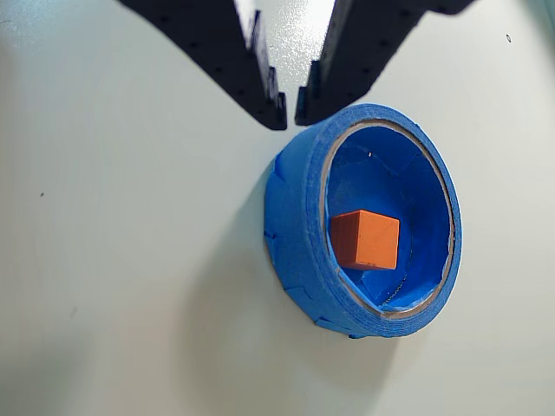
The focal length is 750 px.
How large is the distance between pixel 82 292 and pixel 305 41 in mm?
113

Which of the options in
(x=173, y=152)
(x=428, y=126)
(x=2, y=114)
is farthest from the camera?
(x=428, y=126)

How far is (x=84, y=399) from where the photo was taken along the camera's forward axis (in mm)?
179

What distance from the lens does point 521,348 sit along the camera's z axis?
306mm

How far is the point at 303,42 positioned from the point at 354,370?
0.11 meters

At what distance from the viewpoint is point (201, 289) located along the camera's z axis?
0.670 ft

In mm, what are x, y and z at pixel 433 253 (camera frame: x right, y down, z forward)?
(53, 19, 256)

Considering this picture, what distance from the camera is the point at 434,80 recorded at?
0.28 metres

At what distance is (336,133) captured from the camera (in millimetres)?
221

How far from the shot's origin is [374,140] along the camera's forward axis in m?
0.24

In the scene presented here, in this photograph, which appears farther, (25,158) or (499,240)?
(499,240)

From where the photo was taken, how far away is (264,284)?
0.720ft

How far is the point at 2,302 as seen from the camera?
0.17 meters

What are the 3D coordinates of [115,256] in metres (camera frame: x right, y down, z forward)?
(-0.041, 0.015, 0.188)

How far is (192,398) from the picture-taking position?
0.20 metres

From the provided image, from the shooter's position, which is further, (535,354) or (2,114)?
(535,354)

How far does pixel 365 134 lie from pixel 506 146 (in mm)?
99

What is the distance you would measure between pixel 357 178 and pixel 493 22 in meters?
0.12

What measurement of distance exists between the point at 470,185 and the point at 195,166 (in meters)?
0.13

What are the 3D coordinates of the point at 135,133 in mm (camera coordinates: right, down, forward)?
(-37, -17, 195)

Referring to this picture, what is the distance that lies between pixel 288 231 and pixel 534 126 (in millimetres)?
160

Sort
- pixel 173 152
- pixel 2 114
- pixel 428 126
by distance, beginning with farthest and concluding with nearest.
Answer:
pixel 428 126
pixel 173 152
pixel 2 114

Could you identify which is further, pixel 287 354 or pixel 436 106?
pixel 436 106
